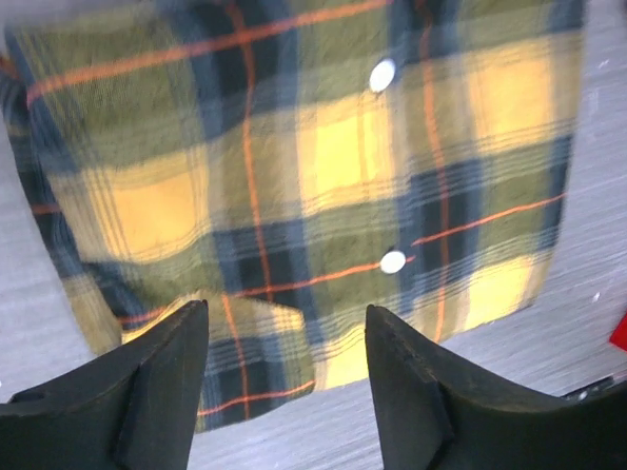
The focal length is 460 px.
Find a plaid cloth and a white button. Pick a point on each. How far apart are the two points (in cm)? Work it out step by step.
Plaid cloth: pixel (232, 176), depth ≈ 22.1 cm
White button: pixel (384, 71), depth ≈ 21.9 cm
Difference across the image ≈ 8.9 cm
Depth difference = 22.1 - 21.9 = 0.2 cm
Distance = √(difference across the image² + depth difference²) = √(8.9² + 0.2²) = 8.9 cm
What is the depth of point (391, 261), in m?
0.260
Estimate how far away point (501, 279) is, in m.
0.298
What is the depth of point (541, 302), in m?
0.377
